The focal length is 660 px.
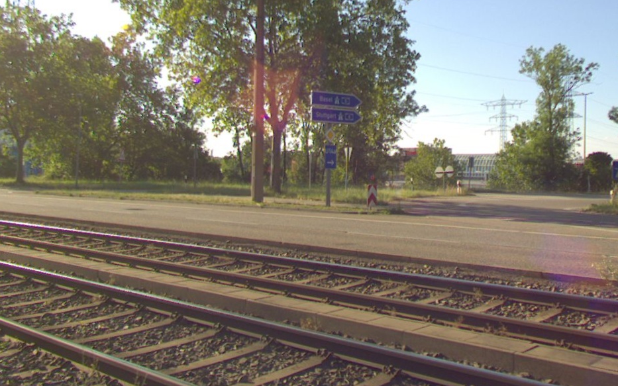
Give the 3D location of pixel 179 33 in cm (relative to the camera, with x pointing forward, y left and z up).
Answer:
(2892, 570, 685)

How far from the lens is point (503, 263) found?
33.6ft

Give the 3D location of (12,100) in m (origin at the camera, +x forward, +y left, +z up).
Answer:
(51.25, 22.67, 6.97)

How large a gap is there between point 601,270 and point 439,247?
12.3 ft

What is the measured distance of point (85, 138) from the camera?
57686 mm

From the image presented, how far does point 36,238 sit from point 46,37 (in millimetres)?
42934

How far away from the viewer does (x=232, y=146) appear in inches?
2797

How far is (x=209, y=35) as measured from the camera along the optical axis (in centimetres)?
2869

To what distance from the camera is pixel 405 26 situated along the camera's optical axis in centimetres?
3033

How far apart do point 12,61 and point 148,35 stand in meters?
17.4

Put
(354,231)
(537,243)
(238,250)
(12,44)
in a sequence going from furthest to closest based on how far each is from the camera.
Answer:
(12,44), (354,231), (537,243), (238,250)

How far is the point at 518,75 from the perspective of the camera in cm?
7011

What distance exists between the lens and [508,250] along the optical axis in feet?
39.9

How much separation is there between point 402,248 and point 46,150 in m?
59.0

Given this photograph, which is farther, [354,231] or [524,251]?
[354,231]

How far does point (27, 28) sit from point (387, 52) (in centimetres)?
3299

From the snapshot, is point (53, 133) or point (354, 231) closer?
point (354, 231)

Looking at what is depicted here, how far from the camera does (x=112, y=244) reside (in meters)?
13.2

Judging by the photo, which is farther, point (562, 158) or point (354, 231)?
point (562, 158)

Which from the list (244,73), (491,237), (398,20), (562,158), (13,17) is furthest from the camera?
(562,158)

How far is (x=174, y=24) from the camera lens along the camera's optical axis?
28843mm

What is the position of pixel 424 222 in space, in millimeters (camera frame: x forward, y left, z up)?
(20081, -3551, -856)

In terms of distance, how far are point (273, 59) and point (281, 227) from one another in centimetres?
1326
